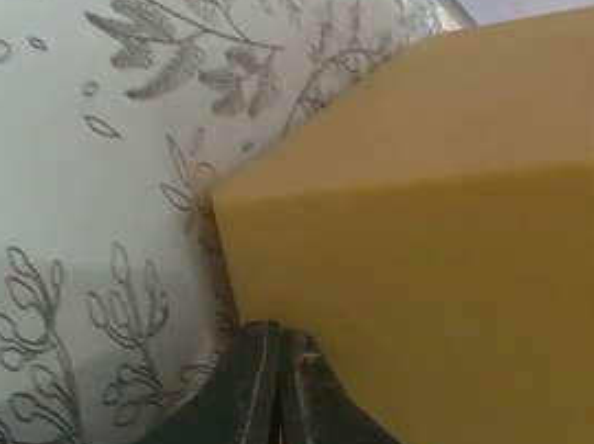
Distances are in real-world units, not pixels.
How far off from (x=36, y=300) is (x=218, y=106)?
0.067m

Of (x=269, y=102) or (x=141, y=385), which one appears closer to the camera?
(x=141, y=385)

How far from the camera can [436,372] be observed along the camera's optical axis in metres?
0.136

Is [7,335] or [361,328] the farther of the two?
[361,328]

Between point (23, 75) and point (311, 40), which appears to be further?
point (311, 40)

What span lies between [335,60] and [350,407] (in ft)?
0.482

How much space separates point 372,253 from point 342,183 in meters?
0.012

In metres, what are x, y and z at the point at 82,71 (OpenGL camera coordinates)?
(-0.032, 0.023, -0.130)

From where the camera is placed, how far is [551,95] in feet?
0.528

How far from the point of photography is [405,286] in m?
0.133

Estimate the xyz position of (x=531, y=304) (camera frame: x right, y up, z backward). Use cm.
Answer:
(3.4, -1.2, -12.5)

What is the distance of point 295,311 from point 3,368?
51mm

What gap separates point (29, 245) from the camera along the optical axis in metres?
0.116

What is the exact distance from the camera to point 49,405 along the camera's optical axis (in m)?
0.116

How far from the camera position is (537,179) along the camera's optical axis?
119mm

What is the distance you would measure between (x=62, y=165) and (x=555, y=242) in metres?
0.071

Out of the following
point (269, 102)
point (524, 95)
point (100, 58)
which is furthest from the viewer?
point (269, 102)

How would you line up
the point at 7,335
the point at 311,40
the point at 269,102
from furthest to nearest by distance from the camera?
the point at 311,40 → the point at 269,102 → the point at 7,335

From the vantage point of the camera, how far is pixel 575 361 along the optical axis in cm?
12.6

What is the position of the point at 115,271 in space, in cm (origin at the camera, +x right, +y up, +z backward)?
(-2.8, -0.8, -13.3)

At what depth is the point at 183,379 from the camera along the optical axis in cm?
14.9

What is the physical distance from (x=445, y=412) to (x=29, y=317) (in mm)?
66

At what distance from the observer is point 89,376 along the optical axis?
0.125 m
